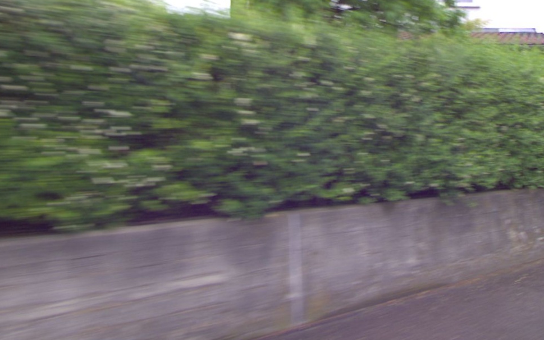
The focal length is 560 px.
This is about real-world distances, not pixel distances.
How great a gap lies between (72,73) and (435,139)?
3386 millimetres

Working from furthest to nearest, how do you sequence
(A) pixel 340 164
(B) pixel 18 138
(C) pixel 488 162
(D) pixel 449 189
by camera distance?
(C) pixel 488 162
(D) pixel 449 189
(A) pixel 340 164
(B) pixel 18 138

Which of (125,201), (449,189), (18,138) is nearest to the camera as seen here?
(18,138)

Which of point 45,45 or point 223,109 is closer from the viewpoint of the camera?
point 45,45

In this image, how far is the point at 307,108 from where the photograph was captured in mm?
4291

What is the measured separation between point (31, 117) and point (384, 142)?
2965 millimetres

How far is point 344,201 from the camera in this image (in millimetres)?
4758

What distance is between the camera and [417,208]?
525 cm

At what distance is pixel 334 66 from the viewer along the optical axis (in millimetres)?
4385

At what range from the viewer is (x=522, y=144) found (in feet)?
20.6

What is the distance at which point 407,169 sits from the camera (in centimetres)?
500

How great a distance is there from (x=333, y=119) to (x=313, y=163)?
40 centimetres

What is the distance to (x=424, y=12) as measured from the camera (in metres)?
5.58

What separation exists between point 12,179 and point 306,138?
206cm

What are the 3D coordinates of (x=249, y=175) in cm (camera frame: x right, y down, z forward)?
(-16, 4, 417)

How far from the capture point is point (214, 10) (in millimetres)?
3819

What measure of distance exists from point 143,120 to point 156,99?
0.56 feet

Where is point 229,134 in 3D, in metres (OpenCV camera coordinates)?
(-0.29, -0.24, 3.88)

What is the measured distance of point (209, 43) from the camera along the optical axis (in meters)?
3.78

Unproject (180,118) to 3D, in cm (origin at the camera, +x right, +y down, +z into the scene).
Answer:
(-60, -33, 371)

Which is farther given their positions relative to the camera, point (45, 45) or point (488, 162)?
point (488, 162)

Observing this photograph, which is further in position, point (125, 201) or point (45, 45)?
point (125, 201)

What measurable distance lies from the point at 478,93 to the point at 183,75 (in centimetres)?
316
